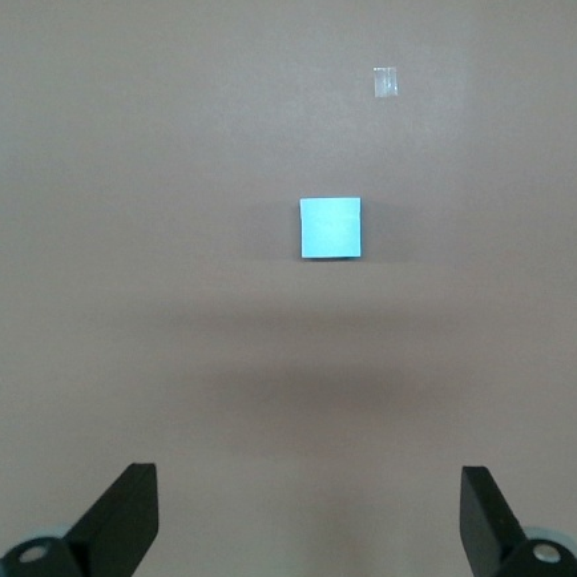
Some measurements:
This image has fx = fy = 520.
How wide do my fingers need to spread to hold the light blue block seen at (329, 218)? 6.1 centimeters.
